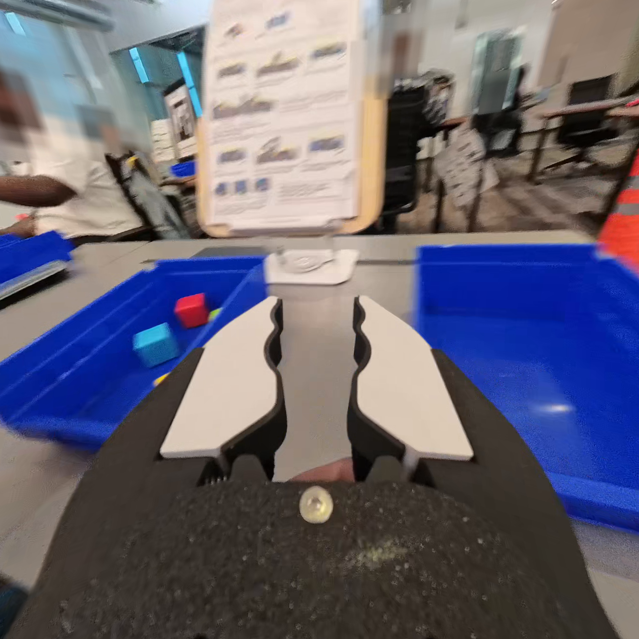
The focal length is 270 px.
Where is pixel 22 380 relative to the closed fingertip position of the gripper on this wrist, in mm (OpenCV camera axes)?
(-321, 76, 147)

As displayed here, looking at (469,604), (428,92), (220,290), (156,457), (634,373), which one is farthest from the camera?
(428,92)

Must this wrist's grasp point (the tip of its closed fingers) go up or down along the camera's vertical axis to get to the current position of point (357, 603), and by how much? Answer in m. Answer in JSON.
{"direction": "down", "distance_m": 0.051}

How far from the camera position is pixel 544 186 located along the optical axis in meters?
3.26

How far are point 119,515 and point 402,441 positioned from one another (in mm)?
60

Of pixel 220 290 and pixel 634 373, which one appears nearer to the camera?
pixel 634 373

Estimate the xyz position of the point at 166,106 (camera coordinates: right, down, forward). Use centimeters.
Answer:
(-76.5, -106.6, 133.9)

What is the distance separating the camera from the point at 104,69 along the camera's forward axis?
458.4 centimetres

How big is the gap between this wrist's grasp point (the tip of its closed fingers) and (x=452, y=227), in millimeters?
2898

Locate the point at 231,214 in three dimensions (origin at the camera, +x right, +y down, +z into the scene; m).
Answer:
(-0.164, -0.195, 0.496)

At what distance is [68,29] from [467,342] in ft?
23.57

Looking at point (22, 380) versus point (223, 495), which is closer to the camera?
point (223, 495)

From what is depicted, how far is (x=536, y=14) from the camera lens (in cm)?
418.1

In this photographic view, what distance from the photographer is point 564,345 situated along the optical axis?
13.09 inches

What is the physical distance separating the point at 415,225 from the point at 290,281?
2598 mm

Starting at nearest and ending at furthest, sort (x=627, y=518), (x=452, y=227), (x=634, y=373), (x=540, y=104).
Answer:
1. (x=627, y=518)
2. (x=634, y=373)
3. (x=452, y=227)
4. (x=540, y=104)

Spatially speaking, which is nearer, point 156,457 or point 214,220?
point 156,457

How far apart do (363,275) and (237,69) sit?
42.8 centimetres

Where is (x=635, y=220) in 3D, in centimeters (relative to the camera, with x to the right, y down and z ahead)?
(151.2, -47.4, 128.4)

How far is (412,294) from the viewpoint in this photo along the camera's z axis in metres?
0.47

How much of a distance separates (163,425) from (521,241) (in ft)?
2.42

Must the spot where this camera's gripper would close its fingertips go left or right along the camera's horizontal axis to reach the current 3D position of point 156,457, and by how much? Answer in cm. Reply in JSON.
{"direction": "left", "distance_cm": 3.6}

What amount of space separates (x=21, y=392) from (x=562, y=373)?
1.959ft

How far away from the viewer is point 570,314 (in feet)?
1.17

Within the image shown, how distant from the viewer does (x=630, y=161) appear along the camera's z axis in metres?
1.91

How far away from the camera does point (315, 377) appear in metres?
0.35

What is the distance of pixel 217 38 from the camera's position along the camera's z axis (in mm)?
483
